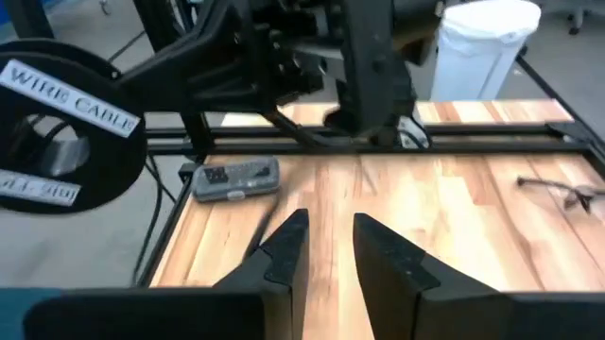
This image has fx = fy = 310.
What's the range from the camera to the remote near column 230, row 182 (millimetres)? 531 mm
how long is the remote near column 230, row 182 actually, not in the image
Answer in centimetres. 15.2 cm
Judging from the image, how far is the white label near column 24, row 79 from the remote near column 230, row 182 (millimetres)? 433 mm
